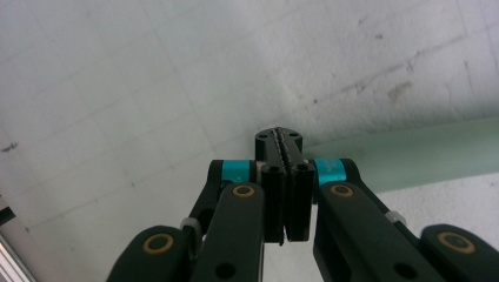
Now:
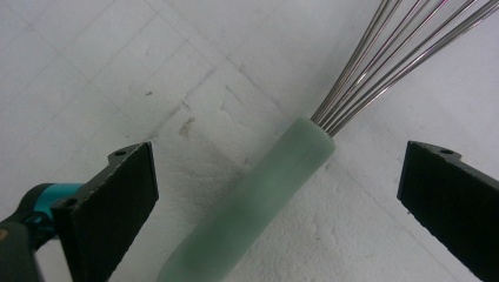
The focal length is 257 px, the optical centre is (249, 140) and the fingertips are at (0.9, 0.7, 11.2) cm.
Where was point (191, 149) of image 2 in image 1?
[391, 116]
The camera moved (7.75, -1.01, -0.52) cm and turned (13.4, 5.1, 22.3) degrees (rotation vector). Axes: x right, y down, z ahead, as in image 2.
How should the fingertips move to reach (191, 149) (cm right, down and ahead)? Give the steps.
Match in image 1: (391, 116)
Lens distortion: small
With the camera's turn undone = (391, 116) rotated by (-13.4, -5.1, -22.3) degrees = (354, 130)
Disparity in x = 354 − 191 = 163 px
Pixels from centre = 354 − 249 = 105 px
Depth = (focal length × move right − pixels from centre × move ahead) / disparity = (257 × 7.75 − 105 × (-0.52)) / 163 = (1991.75 − (-54.6)) / 163 = 2046.35 / 163 = 12.6 cm
Right of the camera = (x − centre x) × depth / focal length = (191 − 249) × 12.6 / 257 = -2.8 cm
Down from the camera = (y − centre y) × depth / focal length = (149 − 140) × 12.6 / 257 = 0.4 cm
From the fingertips = (right, down, depth) − fingertips = (-2.8, 0.4, 12.6) − (0.9, 0.7, 11.2) = (-3.7, -0.3, 1.4) cm
Would the fingertips close on that exact spot? maybe
